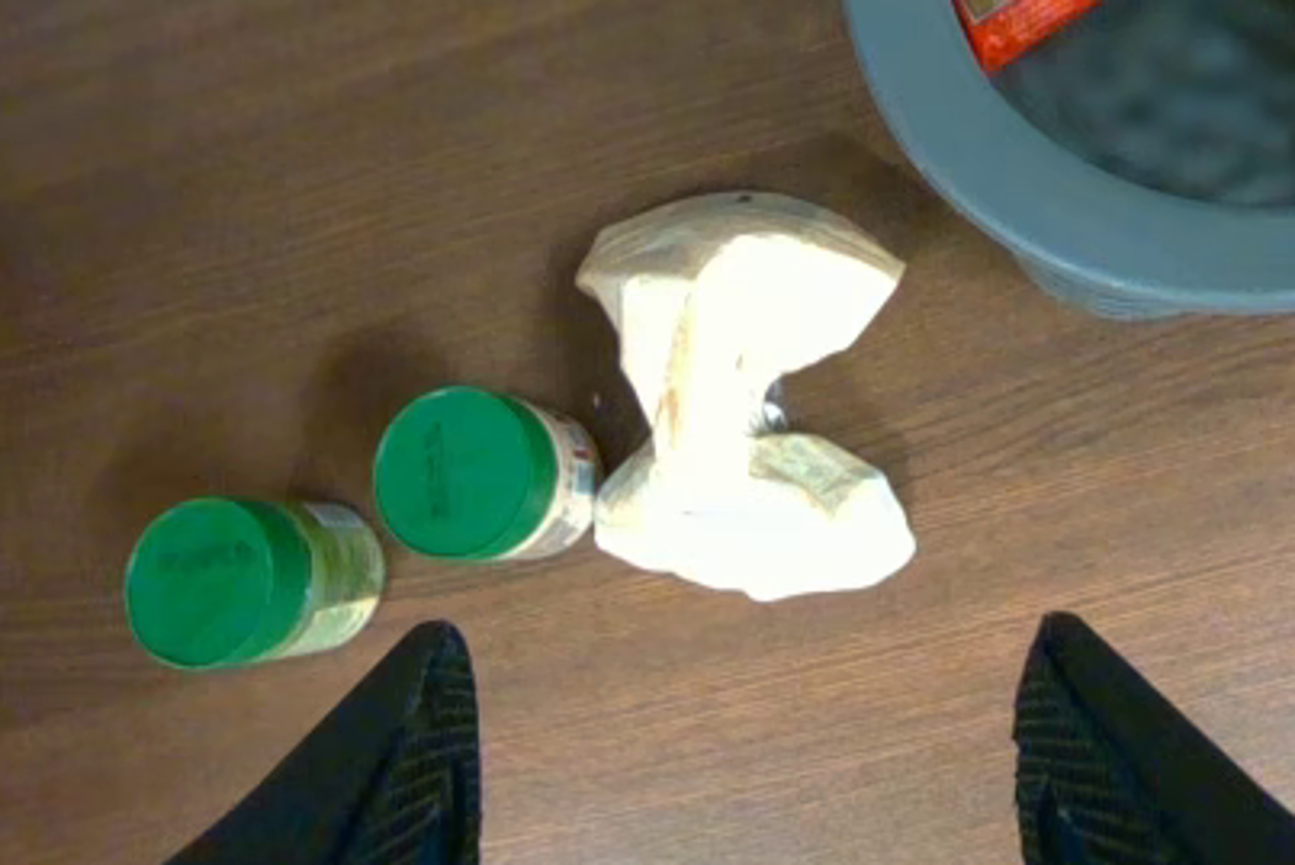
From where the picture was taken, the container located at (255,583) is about 40.0 cm away.
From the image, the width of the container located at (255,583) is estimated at 6.1 cm.
